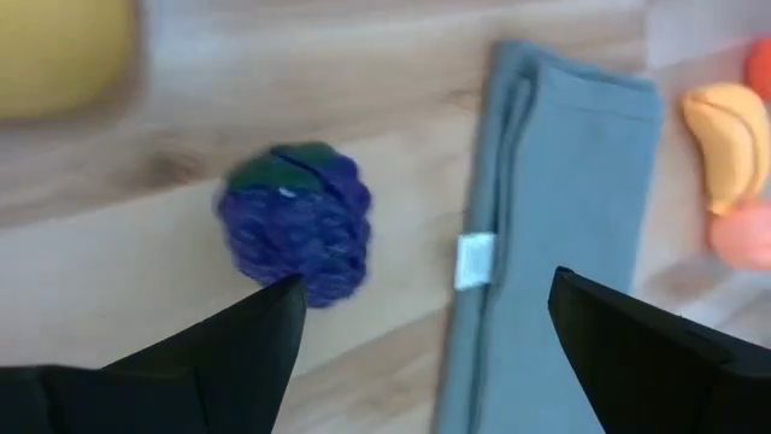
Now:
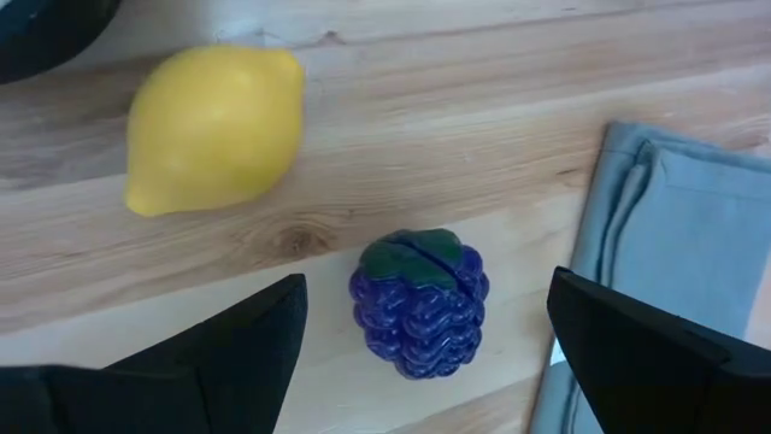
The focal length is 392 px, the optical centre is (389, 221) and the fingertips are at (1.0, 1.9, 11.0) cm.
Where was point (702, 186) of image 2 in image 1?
[587, 105]
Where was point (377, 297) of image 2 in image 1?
[243, 211]
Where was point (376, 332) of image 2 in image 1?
[245, 251]
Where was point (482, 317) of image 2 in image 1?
[366, 233]
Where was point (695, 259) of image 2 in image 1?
[587, 180]
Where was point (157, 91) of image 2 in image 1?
out of view
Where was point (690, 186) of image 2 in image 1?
[576, 105]
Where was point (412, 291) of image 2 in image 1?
[281, 201]
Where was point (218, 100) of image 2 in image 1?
out of view
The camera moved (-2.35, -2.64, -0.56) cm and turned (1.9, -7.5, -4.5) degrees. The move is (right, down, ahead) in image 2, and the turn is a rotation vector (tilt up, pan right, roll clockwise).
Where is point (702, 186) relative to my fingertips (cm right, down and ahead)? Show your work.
In image 1: (587, 105)
Lens distortion: small
Corrected for the turn = (587, 105) rotated by (-1.9, 7.5, 4.5) degrees = (663, 129)
Parallax in y = 129 − 186 = -57 px
Pixels from centre = 129 − 221 = -92 px
Depth = (focal length × move down − pixels from centre × move ahead) / parallax = (392 × (-2.64) − (-92) × (-0.56)) / (-57) = (-1034.88 − 51.52) / (-57) = -1086.4 / (-57) = 19.1 cm
Right of the camera ≈ 15.5 cm
Down from the camera ≈ -1.7 cm
From the fingertips = (right, down, depth) − fingertips = (15.5, -1.7, 19.1) − (1.0, 1.9, 11.0) = (14.5, -3.6, 8.1) cm
Between the fingers? no
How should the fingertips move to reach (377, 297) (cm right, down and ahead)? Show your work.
In image 1: (243, 211)
Lens distortion: small
Corrected for the turn = (243, 211) rotated by (-1.9, 7.5, 4.5) degrees = (300, 215)
Parallax in y = 215 − 297 = -82 px
Pixels from centre = 215 − 221 = -6 px
Depth = (focal length × move down − pixels from centre × move ahead) / parallax = (392 × (-2.64) − (-6) × (-0.56)) / (-82) = (-1034.88 − 3.36) / (-82) = -1038.24 / (-82) = 12.7 cm
Right of the camera = (x − centre x) × depth / focal length = (377 − 389) × 12.7 / 392 = -0.4 cm
Down from the camera = (y − centre y) × depth / focal length = (297 − 221) × 12.7 / 392 = 2.5 cm
From the fingertips = (right, down, depth) − fingertips = (-0.4, 2.5, 12.7) − (1.0, 1.9, 11.0) = (-1.4, 0.6, 1.7) cm
Between the fingers? maybe
